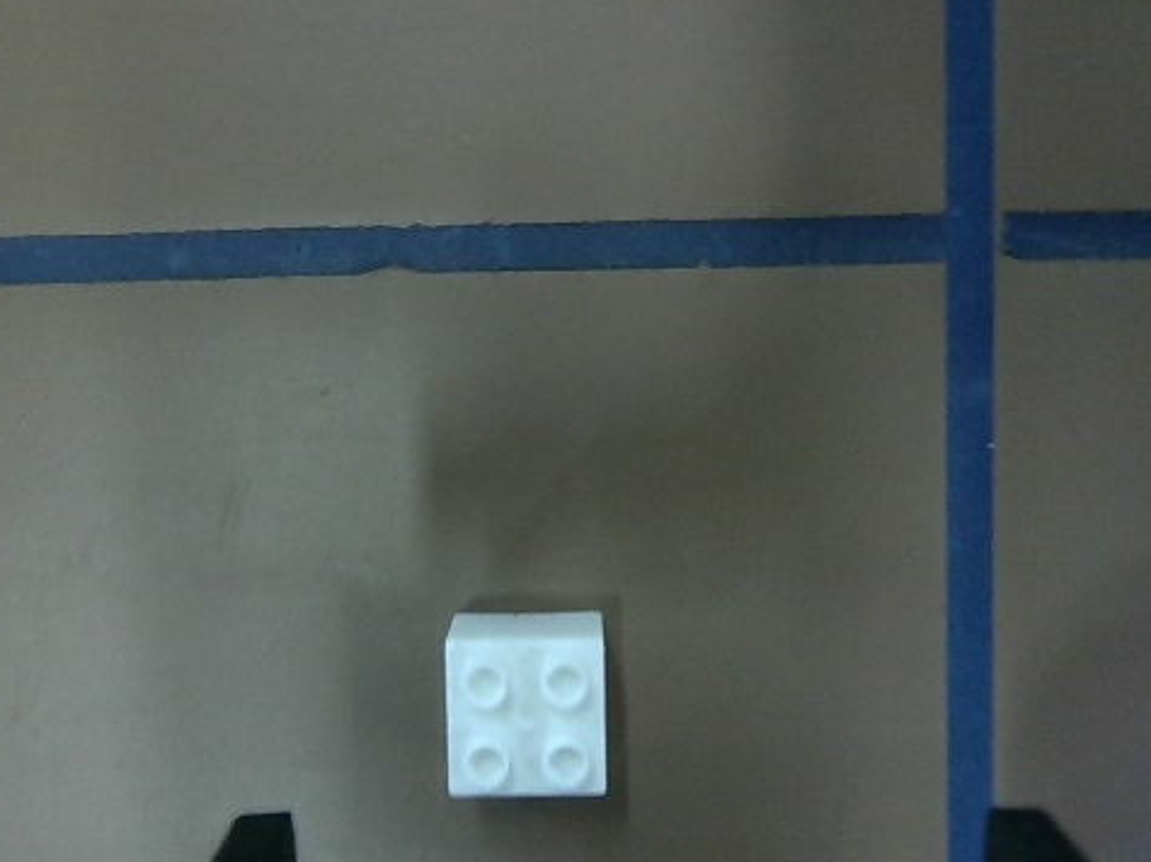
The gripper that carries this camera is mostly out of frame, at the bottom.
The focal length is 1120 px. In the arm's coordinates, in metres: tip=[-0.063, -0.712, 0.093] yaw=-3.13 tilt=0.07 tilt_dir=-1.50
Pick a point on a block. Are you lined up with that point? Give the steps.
Block: at (522, 669)
Spot straight below the gripper: (621, 668)
Error right in the image ≈ -0.020 m
Error up in the image ≈ 0.006 m
Image right, in the arm's axes = (cos(yaw), sin(yaw)) = (cos(-3.13), sin(-3.13)) = (-1.000, -0.012)
Image up, in the arm's axes = (-sin(yaw), cos(yaw)) = (0.012, -1.000)
Move = error right × image right + error up × image up = -0.020 × (-1.000, -0.012) + 0.006 × (0.012, -1.000) = (0.020, -0.006) m
Target = tip + move = (-0.063, -0.712) + (0.020, -0.006) = (-0.043, -0.718) m
Length of the move = √(0.020² + (-0.006)²) = 0.021 m
Lined up (within 0.02 m)? 0.021 ≥ 0.02, so no
